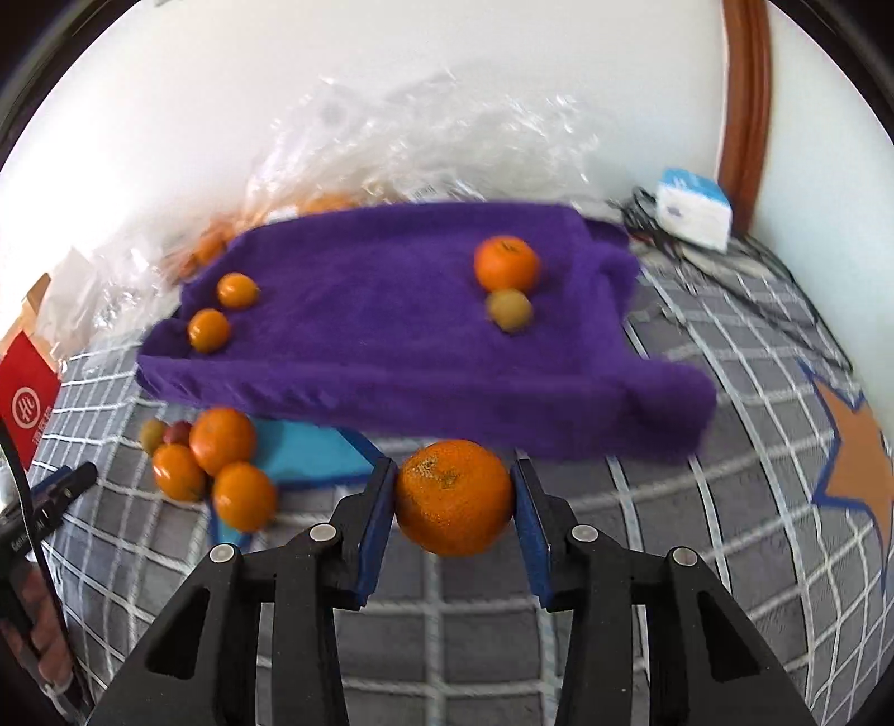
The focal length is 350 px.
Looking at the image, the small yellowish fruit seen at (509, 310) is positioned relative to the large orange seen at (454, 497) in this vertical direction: up.
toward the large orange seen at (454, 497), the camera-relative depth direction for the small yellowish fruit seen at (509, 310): closer
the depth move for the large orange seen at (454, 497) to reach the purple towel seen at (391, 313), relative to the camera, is farther
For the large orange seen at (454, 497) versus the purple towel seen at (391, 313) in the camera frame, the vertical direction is down.
